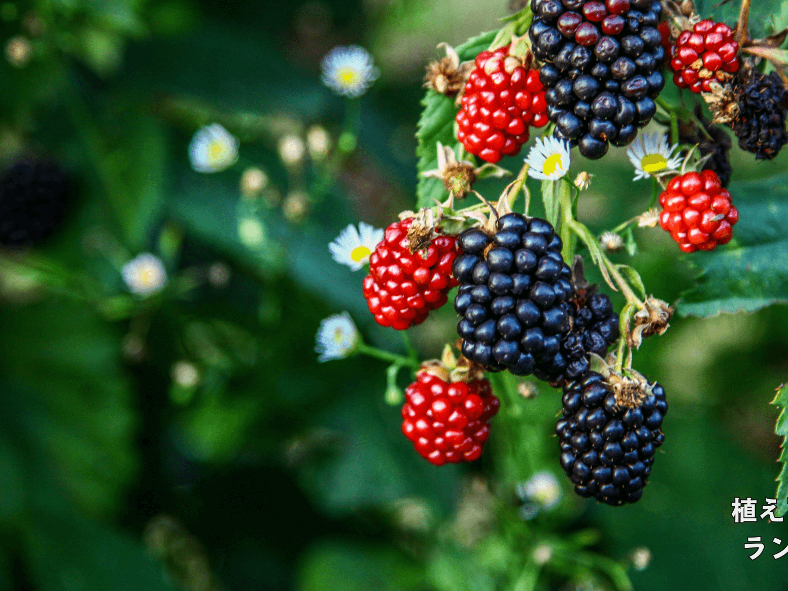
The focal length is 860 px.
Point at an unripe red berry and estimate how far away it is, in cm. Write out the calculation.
Position in the image: (501, 104)
Opposite edges: (473, 154), (569, 11)
Apparent size = √((569 - 473)² + (154 - 11)²) = 172 px
Actual size ≈ 2.3 cm
Depth = focal length · actual size / apparent size = 860 · 2.3 / 172 = 11.5 cm
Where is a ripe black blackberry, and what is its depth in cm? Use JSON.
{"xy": [599, 58], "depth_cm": 10.7}
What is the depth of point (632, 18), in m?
0.107
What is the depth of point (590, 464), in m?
0.114
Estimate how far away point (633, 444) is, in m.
0.111
